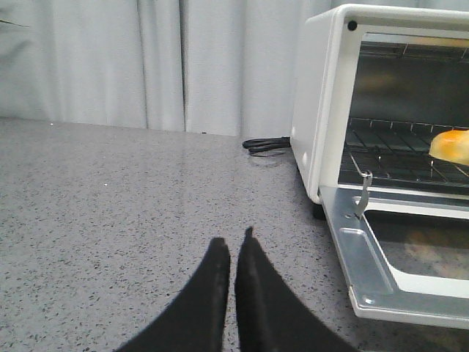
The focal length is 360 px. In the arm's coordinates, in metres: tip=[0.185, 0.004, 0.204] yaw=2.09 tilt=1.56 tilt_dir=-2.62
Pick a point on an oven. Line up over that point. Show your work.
Oven: at (322, 103)
Going straight down, the gripper lands: below the image
Gap right in the image ≈ 0.078 m
Gap up in the image ≈ 0.216 m
Image right, in the arm's axes = (cos(yaw), sin(yaw)) = (cos(2.09), sin(2.09)) = (-0.496, 0.868)
Image up, in the arm's axes = (-sin(yaw), cos(yaw)) = (-0.868, -0.496)
Move = gap right * image right + gap up * image up = 0.078 * (-0.496, 0.868) + 0.216 * (-0.868, -0.496) = (-0.226, -0.039) m
New position = tip + move = (0.185, 0.004) + (-0.226, -0.039) = (-0.041, -0.035) m
Distance to move = sqrt((-0.226)^2 + (-0.039)^2) = 0.229 m
Lined up already (within 0.02 m)? 0.229 >= 0.02, so no
